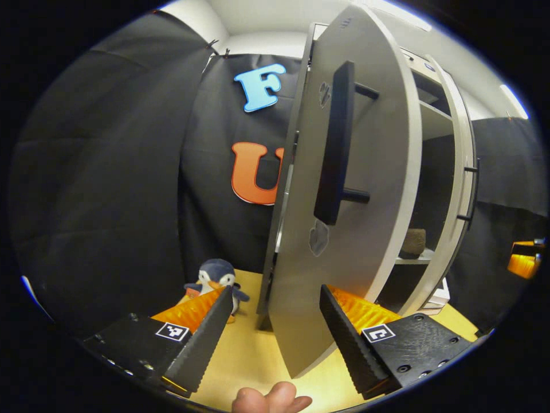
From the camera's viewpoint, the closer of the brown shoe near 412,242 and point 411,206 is point 411,206.
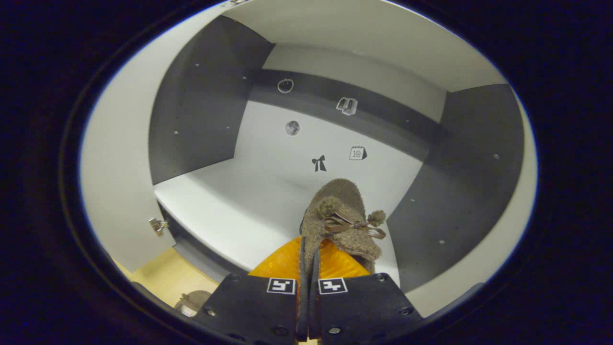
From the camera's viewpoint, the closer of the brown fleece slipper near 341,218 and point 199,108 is the brown fleece slipper near 341,218.
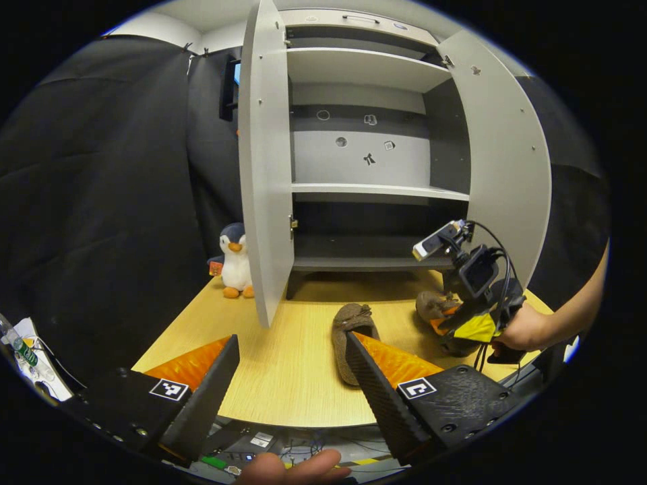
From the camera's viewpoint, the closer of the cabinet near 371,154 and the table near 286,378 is the table.
